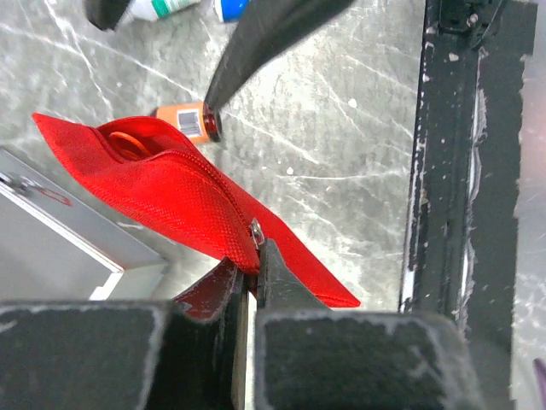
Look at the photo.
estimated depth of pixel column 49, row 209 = 274 mm
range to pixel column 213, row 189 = 140 mm
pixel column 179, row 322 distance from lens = 40 mm
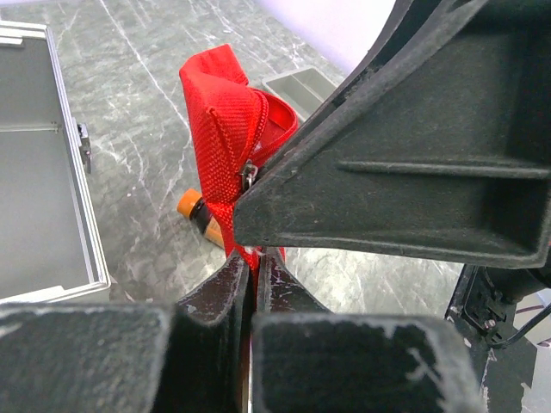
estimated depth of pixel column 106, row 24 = 514 mm
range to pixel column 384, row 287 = 412 mm
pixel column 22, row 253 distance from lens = 288 mm
